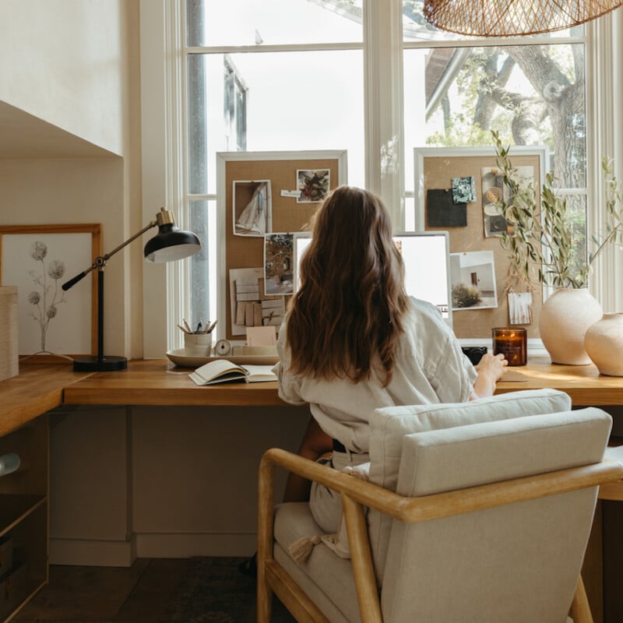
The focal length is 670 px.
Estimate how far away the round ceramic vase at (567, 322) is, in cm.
232.0
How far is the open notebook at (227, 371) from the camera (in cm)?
209.0
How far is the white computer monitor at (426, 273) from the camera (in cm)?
242.6
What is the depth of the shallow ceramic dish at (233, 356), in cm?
234.2
